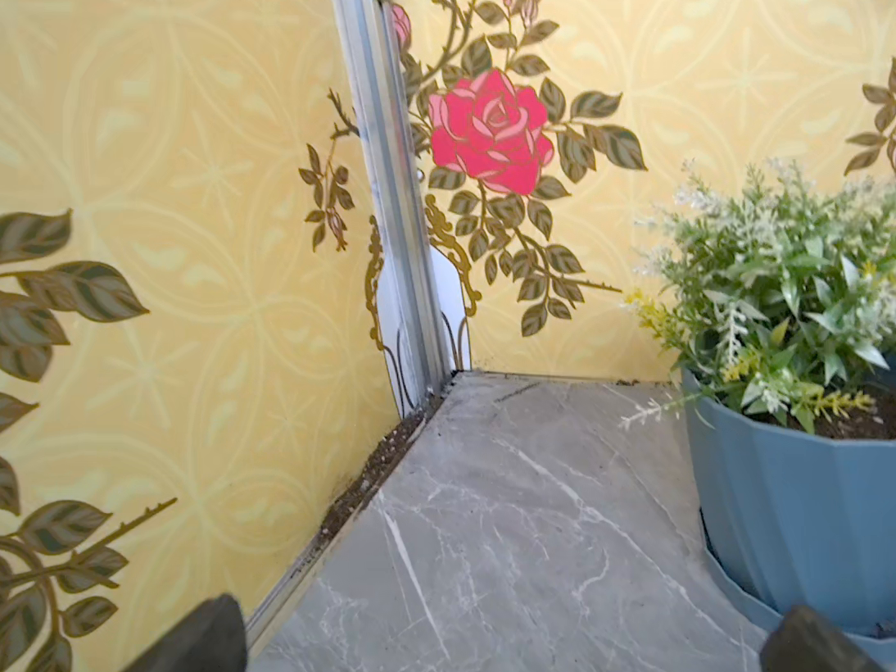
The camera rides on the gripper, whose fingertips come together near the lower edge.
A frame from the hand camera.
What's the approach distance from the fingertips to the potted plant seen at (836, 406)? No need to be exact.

roughly 13 cm

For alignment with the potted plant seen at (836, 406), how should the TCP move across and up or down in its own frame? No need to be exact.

right: 14 cm; down: 4 cm

